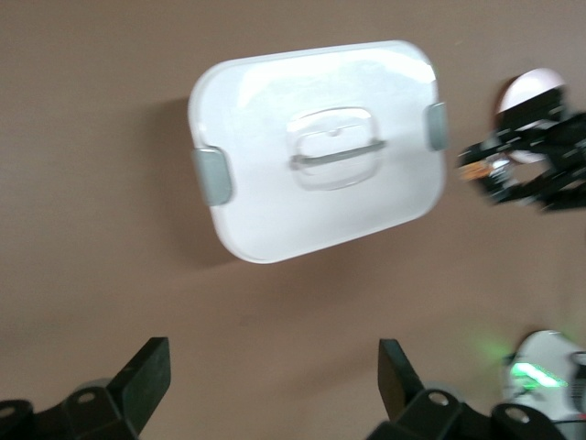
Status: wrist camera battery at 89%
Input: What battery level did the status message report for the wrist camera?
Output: The wrist camera battery is at 89%.
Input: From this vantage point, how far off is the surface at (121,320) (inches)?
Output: 20.9 inches
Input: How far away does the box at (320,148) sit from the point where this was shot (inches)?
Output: 17.0 inches
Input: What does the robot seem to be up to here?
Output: Possibly reaching for a container or its lid
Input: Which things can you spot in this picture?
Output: A white lidded container, black gripper jaws, other robot parts, a green light, a brown surface
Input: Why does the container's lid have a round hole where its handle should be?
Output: There's no round hole there; the lid has a handle across a recess in its middle.
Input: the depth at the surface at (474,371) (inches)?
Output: 31.8 inches
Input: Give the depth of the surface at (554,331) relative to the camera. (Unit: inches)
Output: 34.8 inches
